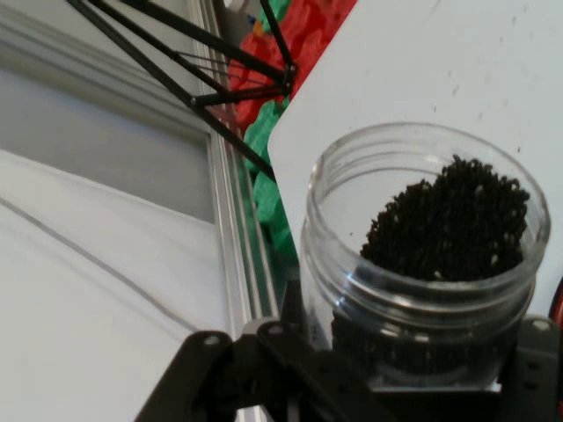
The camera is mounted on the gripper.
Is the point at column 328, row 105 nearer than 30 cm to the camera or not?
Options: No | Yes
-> No
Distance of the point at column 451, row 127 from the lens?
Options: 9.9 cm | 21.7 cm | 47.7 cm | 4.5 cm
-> 47.7 cm
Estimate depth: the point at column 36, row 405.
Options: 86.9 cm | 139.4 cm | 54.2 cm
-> 54.2 cm
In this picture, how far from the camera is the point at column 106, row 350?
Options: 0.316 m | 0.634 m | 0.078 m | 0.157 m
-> 0.634 m
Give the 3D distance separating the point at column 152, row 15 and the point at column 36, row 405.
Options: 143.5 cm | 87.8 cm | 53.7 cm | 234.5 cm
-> 53.7 cm
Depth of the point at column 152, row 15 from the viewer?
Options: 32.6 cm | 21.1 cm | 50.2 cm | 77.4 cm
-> 77.4 cm
